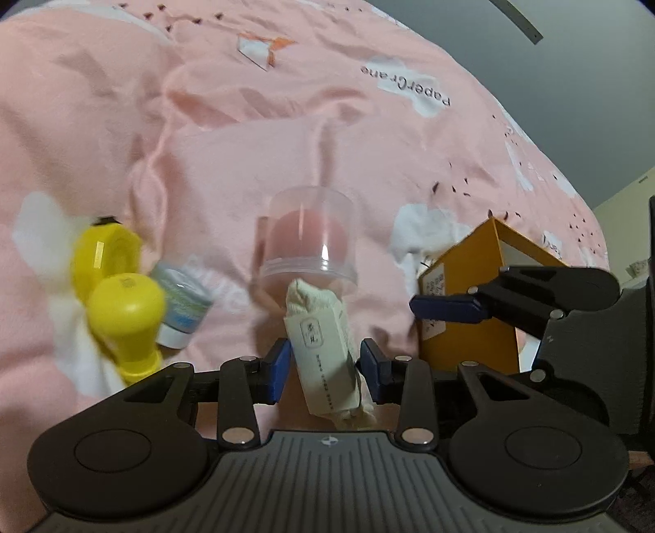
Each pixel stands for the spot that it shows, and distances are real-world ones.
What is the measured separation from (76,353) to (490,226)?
0.926ft

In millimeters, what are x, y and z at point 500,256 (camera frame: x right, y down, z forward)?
(131, -13, 209)

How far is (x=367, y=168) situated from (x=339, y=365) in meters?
0.19

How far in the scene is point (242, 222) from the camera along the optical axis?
195 mm

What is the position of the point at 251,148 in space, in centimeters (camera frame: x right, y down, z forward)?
(-6.2, -9.9, 22.2)

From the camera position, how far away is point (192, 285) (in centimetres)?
15.7

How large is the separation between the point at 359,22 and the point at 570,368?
2.189 feet

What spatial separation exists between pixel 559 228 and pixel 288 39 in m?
0.82

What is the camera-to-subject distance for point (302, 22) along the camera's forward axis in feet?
1.29

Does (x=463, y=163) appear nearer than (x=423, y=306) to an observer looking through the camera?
No

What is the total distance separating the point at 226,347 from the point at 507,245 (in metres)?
0.25

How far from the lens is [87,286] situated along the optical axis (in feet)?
0.38

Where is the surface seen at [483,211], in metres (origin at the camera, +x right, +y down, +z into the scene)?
(0.193, -0.078, 0.343)

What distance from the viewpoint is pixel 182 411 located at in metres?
0.07

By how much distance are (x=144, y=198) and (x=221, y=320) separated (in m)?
0.10

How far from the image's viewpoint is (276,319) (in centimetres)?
19.1

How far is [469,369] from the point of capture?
8.9 cm

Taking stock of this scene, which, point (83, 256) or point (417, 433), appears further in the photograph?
point (83, 256)

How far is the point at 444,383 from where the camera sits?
0.09 meters

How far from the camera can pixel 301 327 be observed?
0.14m

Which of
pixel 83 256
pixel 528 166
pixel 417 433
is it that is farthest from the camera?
pixel 528 166

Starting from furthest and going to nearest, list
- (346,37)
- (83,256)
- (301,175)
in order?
(346,37) > (301,175) > (83,256)
